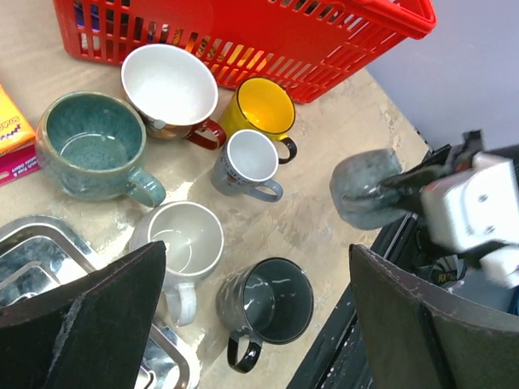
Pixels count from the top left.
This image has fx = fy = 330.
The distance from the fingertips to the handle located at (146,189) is 23 cm.
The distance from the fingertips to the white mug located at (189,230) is 26 cm.
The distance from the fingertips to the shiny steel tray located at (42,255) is 30 cm.
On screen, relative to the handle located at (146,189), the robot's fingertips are lower.
